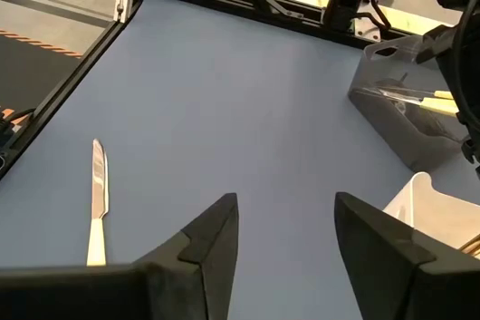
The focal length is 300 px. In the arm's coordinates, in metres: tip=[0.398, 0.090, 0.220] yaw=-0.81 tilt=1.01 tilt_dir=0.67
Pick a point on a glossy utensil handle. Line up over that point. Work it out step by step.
Glossy utensil handle: pixel (96, 253)
Spot straight below the gripper: (234, 316)
Error right in the image ≈ -0.138 m
Error up in the image ≈ 0.049 m
Image right, in the arm's axes = (cos(yaw), sin(yaw)) = (cos(-0.81), sin(-0.81)) = (0.689, -0.724)
Image up, in the arm's axes = (-sin(yaw), cos(yaw)) = (0.724, 0.689)
Move = error right × image right + error up × image up = -0.138 × (0.689, -0.724) + 0.049 × (0.724, 0.689) = (-0.060, 0.134) m
Target = tip + move = (0.398, 0.090) + (-0.060, 0.134) = (0.338, 0.224) m
Length of the move = √((-0.060)² + 0.134²) = 0.147 m
Lined up to begin with (within 0.02 m)? 0.147 ≥ 0.02, so no
